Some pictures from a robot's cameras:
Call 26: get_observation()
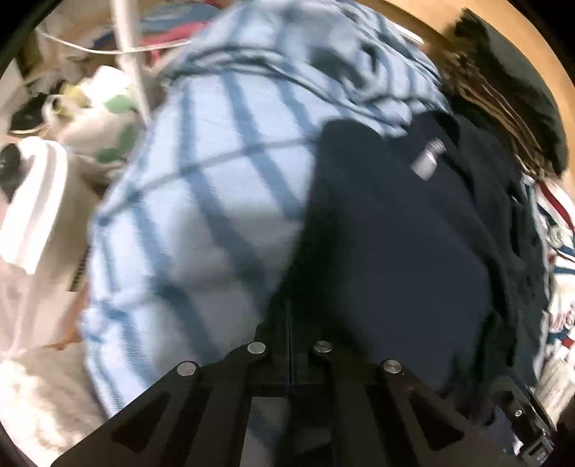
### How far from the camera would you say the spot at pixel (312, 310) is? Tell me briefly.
11.8 cm from the camera.

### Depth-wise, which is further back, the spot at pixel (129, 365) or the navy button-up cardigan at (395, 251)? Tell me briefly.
Looks like the navy button-up cardigan at (395, 251).

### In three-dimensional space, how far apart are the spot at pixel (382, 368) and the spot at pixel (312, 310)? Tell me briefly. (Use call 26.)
The distance is about 5.7 cm.

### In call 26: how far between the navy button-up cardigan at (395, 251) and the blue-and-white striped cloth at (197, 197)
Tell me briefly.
I get 13.4 cm.

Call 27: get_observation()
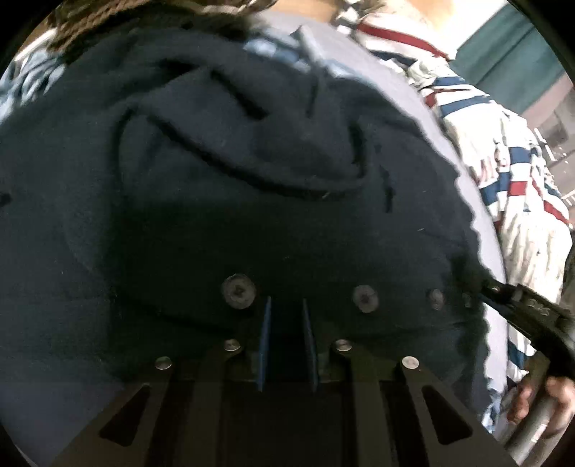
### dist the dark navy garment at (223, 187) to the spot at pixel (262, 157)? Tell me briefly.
Around 3.3 cm.

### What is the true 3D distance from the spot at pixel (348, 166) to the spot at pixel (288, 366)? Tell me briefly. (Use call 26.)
About 13.7 cm, straight-line.

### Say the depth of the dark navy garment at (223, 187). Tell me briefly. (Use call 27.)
Depth: 12.4 cm.

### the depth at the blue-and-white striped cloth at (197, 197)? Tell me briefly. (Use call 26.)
Somewhere near 12.9 cm.

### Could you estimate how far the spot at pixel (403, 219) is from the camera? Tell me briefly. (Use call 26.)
The spot at pixel (403, 219) sits about 14.5 cm away.

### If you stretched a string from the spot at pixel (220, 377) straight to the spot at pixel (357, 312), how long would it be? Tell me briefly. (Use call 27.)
9.7 cm or so.

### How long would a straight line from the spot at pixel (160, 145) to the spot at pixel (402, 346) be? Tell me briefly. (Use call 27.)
It's about 21.4 cm.

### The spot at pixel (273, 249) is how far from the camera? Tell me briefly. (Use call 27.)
Somewhere near 12.6 cm.

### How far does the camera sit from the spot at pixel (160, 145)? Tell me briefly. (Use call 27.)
Somewhere near 11.3 cm.

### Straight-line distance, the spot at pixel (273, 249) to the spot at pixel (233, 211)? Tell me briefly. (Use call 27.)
roughly 3.2 cm

